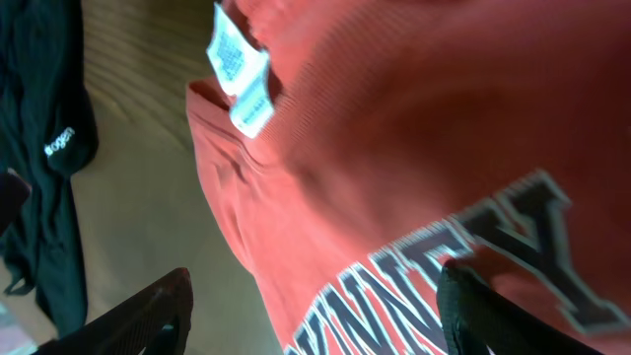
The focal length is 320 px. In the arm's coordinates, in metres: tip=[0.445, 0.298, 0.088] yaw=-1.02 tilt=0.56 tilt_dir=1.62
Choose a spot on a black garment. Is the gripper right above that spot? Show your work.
Black garment: pixel (49, 142)
Spot straight below the gripper: (398, 211)
Gap right in the image ≈ -0.322 m
Gap up in the image ≈ 0.030 m
Image right, in the arm's axes = (cos(yaw), sin(yaw)) = (cos(-1.02), sin(-1.02)) = (0.523, -0.852)
Image up, in the arm's axes = (-sin(yaw), cos(yaw)) = (0.852, 0.523)
Move = gap right × image right + gap up × image up = -0.322 × (0.523, -0.852) + 0.030 × (0.852, 0.523) = (-0.143, 0.290) m
Target = tip + move = (0.445, 0.298) + (-0.143, 0.290) = (0.302, 0.588) m
Length of the move = √((-0.143)² + 0.290²) = 0.323 m
Lined up (within 0.02 m)? 0.323 ≥ 0.02, so no
